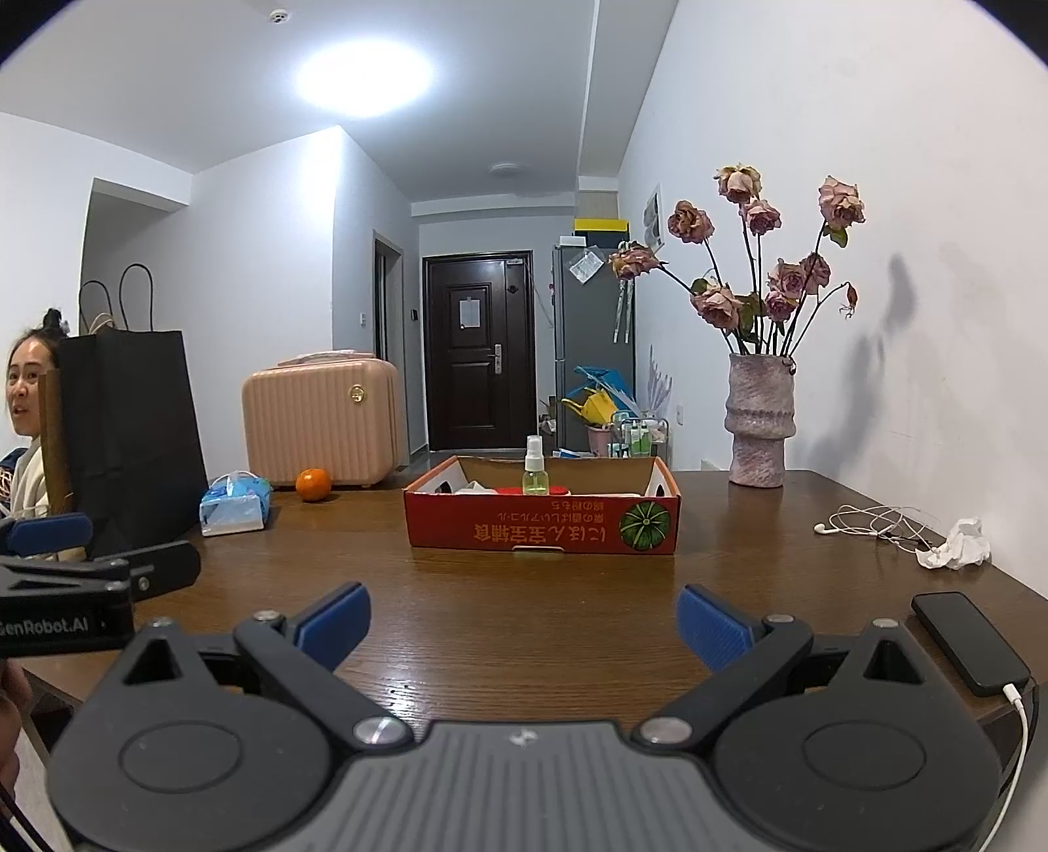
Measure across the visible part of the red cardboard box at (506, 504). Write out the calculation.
Actual span ~ 32.8 cm
Opposite edges: (405, 504), (679, 506)
Apparent span = sqrt((679 - 405)**2 + (506 - 504)**2) = 274 px
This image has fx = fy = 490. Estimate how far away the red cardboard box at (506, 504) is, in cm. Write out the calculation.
Distance = focal length * actual span / apparent span = 490 * 32.8 / 274 = 58.7 cm
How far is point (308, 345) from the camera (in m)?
2.946
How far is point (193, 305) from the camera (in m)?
2.868
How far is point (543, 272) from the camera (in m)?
4.925
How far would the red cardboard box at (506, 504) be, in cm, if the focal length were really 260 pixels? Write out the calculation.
Distance = focal length * actual span / apparent span = 260 * 32.8 / 274 = 31.1 cm
